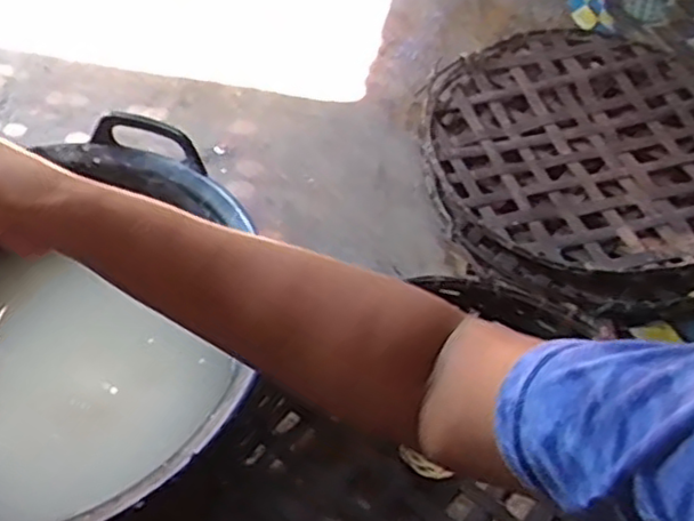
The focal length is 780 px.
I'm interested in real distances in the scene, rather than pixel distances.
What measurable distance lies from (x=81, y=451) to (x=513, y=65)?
737mm

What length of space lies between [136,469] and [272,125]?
508mm

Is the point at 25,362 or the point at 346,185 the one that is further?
the point at 346,185

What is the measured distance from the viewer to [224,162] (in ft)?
3.392

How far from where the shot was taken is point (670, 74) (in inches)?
42.24

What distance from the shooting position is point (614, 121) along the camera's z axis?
3.348 feet

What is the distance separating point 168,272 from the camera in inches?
16.24

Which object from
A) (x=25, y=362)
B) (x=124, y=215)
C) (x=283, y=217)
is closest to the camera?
(x=124, y=215)

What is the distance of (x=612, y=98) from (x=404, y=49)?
0.316 metres

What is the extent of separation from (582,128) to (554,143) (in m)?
0.050

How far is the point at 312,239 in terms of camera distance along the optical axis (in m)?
0.972

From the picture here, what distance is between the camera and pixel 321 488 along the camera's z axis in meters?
0.775

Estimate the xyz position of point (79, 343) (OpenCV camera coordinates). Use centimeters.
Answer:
(-26.0, 8.0, 75.6)

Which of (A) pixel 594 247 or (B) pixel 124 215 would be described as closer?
(B) pixel 124 215

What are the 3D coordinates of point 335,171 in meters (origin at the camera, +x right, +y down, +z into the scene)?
(-0.016, -0.117, 1.032)

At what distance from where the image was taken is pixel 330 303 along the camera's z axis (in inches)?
16.39

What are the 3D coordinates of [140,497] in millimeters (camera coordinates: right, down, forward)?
(-160, 184, 603)

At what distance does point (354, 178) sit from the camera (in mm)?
1028

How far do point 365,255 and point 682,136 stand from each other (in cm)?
43.6

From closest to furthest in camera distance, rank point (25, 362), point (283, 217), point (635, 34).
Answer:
point (25, 362) < point (283, 217) < point (635, 34)

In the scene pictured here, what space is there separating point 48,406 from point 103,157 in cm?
26.3

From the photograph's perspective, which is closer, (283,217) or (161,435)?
(161,435)

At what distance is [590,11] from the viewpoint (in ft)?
3.872
